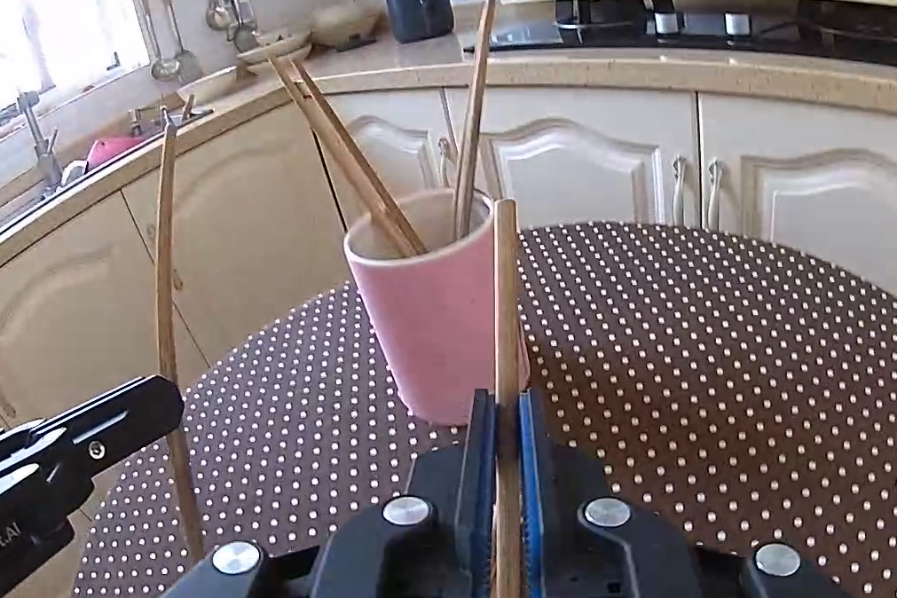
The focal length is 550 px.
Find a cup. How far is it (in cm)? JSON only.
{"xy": [431, 303], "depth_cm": 25.8}
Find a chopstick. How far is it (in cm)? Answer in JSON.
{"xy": [470, 168], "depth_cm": 29.7}
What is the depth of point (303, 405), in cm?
33.4
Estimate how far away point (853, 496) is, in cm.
20.5
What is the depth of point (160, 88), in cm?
124.7
